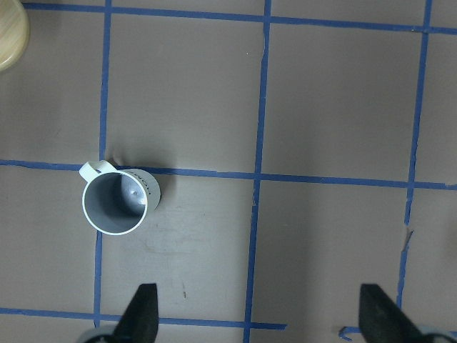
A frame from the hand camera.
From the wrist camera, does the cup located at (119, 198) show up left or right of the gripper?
left
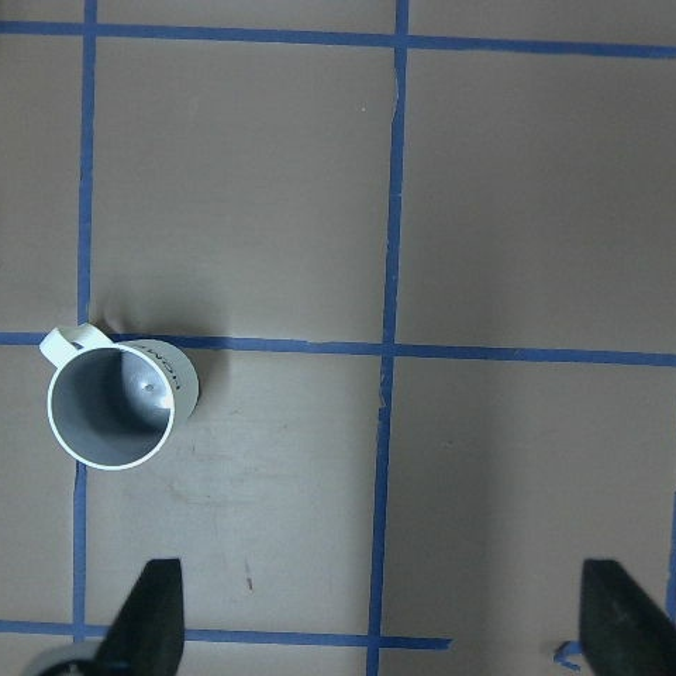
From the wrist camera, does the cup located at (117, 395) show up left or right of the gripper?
left
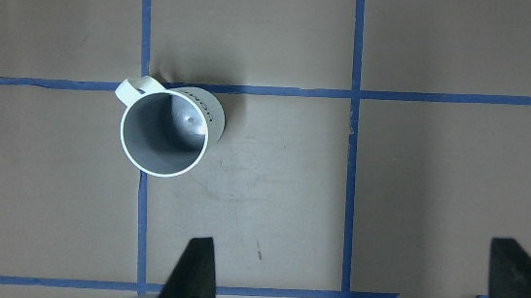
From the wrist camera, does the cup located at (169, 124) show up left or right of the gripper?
left
